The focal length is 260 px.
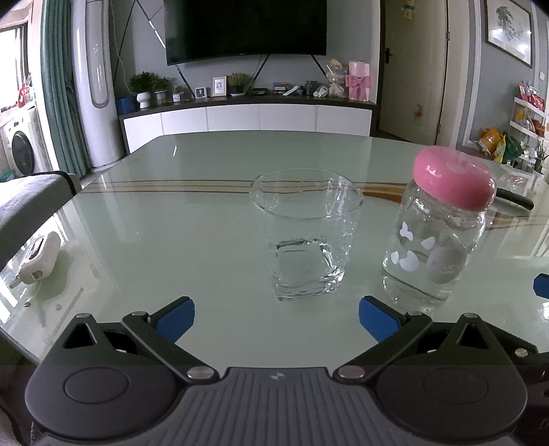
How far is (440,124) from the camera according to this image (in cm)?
163.5

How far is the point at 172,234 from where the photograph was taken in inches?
11.70

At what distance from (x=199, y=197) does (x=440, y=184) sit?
317 millimetres

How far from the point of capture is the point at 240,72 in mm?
1632

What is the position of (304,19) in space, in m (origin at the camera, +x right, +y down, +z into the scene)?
(0.183, -1.469, 1.240)

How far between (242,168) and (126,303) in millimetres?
305

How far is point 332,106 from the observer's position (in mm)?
1443

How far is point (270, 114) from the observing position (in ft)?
5.051

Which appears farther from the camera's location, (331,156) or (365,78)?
(365,78)

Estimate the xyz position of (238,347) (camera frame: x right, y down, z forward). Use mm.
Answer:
(-30, 85, 185)

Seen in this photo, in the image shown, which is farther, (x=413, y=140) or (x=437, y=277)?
(x=413, y=140)

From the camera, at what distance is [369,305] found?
0.400ft

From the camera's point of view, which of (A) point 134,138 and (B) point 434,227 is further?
(A) point 134,138

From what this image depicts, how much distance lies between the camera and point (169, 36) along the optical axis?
1.365m

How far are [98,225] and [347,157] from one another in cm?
46.7

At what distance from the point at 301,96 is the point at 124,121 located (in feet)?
4.569

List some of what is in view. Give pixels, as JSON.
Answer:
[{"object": "glass table", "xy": [171, 223]}, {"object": "glass bottle", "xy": [436, 247]}, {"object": "clear drinking glass", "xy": [306, 236]}]

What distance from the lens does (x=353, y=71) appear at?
1.381 m
